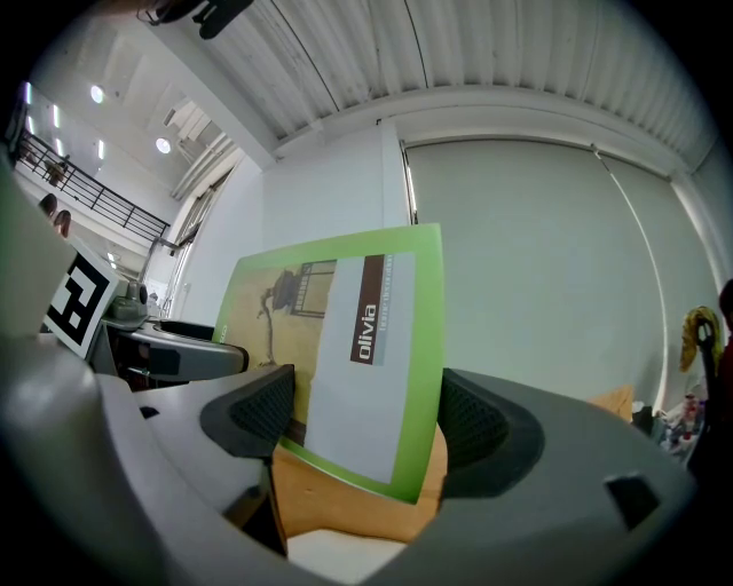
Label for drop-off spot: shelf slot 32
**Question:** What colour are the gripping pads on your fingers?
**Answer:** The gripping pads are black.

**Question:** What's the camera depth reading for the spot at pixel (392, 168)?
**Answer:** ~71.9 centimetres

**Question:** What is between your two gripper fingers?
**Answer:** A flat item labelled olivia

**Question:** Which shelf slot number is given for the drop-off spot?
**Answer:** Slot 32

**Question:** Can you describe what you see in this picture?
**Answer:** A gripper holds a flat, green-bordered item with the word olivia on it, in a white-walled room with a ribbed ceiling and a black railing up to the left.

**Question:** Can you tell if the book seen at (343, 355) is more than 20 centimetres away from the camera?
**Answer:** no

